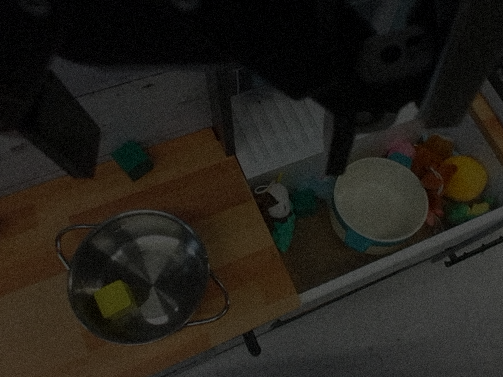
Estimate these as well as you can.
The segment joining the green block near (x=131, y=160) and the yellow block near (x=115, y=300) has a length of 16.4cm.
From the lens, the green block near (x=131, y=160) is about 49.5cm away.
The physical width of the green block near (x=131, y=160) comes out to 4.3cm.
